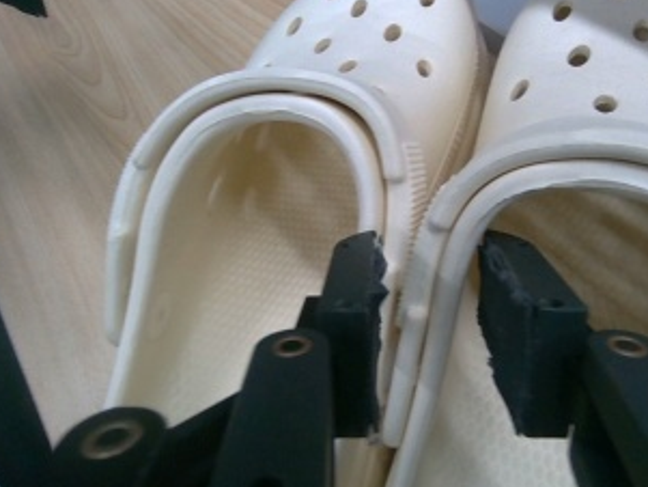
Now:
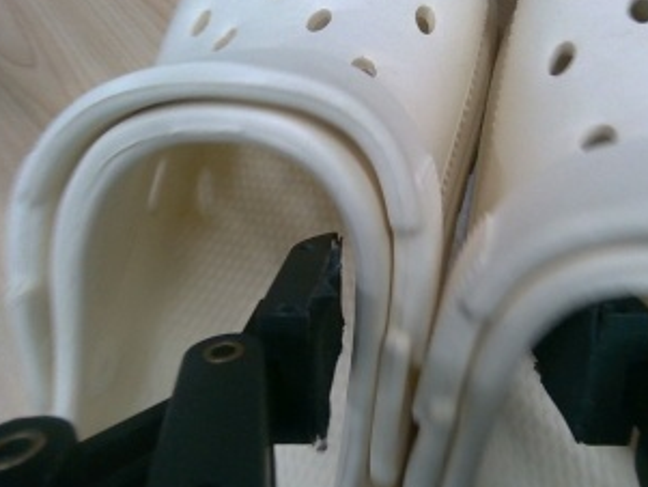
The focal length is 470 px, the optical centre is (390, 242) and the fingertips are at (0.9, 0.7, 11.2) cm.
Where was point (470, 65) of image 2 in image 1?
[459, 104]
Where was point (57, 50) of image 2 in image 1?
[144, 107]
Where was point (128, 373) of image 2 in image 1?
[175, 334]
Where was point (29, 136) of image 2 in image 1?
[113, 166]
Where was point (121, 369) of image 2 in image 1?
[171, 327]
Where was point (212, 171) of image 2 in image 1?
[256, 190]
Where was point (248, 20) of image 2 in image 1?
[299, 63]
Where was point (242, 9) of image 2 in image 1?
[295, 59]
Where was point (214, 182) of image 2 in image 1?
[257, 197]
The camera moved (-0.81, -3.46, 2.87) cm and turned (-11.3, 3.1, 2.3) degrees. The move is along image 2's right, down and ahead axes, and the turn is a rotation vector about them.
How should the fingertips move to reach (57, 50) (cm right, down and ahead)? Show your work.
Match in image 1: (144, 107)
Lens distortion: small
Without the rotation = (144, 107) rotated by (11.3, -3.1, -2.3) degrees = (81, 5)
Shift in y = 5 - 50 = -45 px
Pixels from centre = 5 - 242 = -237 px
Depth = (focal length · move down - pixels from centre · move ahead) / shift = (470 · (-3.46) - (-237) · 2.87) / (-45) = (-1626.2 - (-680.19)) / (-45) = -946.01 / (-45) = 21.0 cm
Right of the camera ≈ -15.1 cm
Down from the camera ≈ -8.7 cm
Offset = (right, down, depth) - fingertips = (-15.1, -8.7, 21.0) - (0.9, 0.7, 11.2) = (-16.0, -9.4, 9.8) cm
Between the fingers? no
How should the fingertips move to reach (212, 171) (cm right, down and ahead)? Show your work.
Match in image 1: (256, 190)
Lens distortion: small
Without the rotation = (256, 190) rotated by (11.3, -3.1, -2.3) degrees = (218, 97)
Shift in y = 97 - 171 = -74 px
Pixels from centre = 97 - 242 = -145 px
Depth = (focal length · move down - pixels from centre · move ahead) / shift = (470 · (-3.46) - (-145) · 2.87) / (-74) = (-1626.2 - (-416.15)) / (-74) = -1210.05 / (-74) = 16.4 cm
Right of the camera = (x - centre x) · depth / focal length = (212 - 390) · 16.4 / 470 = -6.2 cm
Down from the camera = (y - centre y) · depth / focal length = (171 - 242) · 16.4 / 470 = -2.5 cm
Offset = (right, down, depth) - fingertips = (-6.2, -2.5, 16.4) - (0.9, 0.7, 11.2) = (-7.1, -3.2, 5.2) cm
Between the fingers? no
